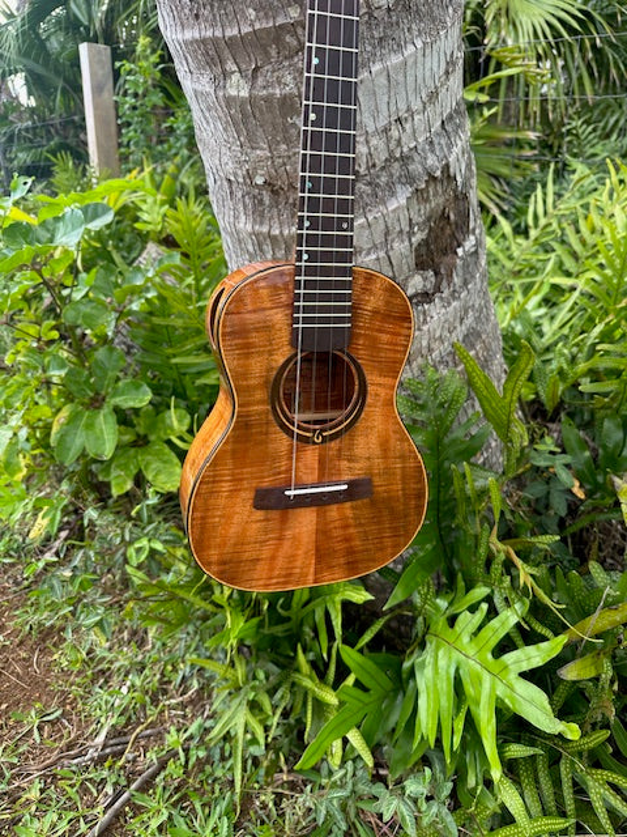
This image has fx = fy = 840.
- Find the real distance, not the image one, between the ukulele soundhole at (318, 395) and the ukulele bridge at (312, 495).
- about 9.1 cm
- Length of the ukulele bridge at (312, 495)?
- about 10.9 cm
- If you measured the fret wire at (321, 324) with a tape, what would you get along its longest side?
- about 4.9 cm
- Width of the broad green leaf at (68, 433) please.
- about 4.1 cm
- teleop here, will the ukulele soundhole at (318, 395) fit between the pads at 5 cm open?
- no
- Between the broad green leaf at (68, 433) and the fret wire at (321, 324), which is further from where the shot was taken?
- the broad green leaf
